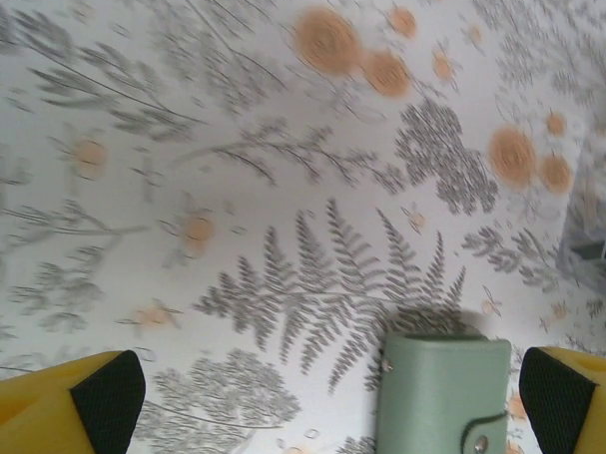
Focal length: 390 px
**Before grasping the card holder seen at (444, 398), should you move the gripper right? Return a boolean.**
true

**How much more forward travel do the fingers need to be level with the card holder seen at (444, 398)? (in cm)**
approximately 7.0 centimetres

